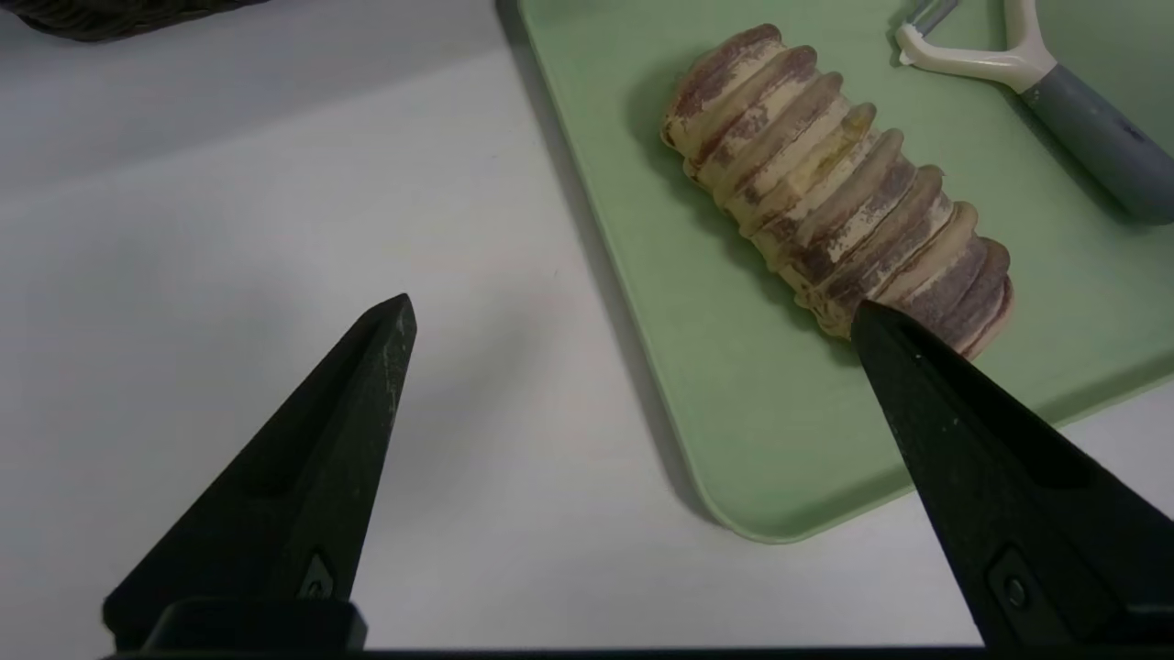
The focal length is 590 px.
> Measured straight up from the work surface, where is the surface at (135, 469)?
0 mm.
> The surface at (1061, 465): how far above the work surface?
160 mm.
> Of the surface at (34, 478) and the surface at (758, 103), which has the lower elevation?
The surface at (34, 478).
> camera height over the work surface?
232 mm.
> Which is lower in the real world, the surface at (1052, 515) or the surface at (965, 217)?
The surface at (965, 217).
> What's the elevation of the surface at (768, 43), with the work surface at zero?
37 mm.
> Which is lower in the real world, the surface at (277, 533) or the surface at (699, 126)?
The surface at (699, 126).
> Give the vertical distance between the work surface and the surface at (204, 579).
162 mm.
